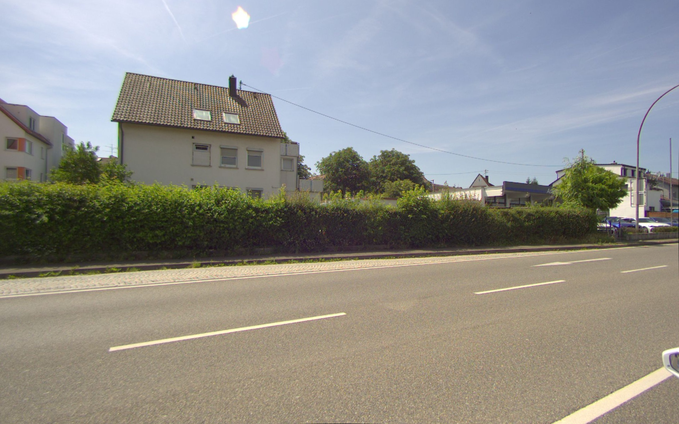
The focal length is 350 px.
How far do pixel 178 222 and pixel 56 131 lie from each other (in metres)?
43.1

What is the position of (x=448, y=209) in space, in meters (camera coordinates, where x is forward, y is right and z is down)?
(15.88, 4.86, -0.23)

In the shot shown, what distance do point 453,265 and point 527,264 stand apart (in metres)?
2.41

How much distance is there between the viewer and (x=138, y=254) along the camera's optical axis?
11.4m

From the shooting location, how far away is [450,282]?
302 inches

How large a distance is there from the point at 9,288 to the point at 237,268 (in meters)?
4.58

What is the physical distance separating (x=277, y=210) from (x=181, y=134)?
48.9 ft

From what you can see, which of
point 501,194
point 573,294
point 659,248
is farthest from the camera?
point 501,194

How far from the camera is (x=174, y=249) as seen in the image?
11853 millimetres

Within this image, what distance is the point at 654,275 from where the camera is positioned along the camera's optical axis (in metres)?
8.62

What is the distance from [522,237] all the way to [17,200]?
66.0ft

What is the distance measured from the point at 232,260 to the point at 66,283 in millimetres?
4518

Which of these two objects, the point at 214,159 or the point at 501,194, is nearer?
the point at 214,159

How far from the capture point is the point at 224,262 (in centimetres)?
1112

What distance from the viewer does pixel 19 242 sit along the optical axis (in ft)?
33.1

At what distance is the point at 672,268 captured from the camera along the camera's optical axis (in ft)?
32.3

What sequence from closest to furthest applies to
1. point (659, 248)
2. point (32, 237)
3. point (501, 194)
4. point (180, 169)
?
1. point (32, 237)
2. point (659, 248)
3. point (180, 169)
4. point (501, 194)

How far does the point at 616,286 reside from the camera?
7.44 meters

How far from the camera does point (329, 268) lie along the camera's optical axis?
9.63 meters

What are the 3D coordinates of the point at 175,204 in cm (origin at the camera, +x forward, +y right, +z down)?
(1174, -560, -33)

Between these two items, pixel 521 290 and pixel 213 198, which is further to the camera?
pixel 213 198

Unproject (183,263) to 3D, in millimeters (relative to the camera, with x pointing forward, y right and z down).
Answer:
(10625, -4837, 1425)

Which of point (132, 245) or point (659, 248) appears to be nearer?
point (132, 245)
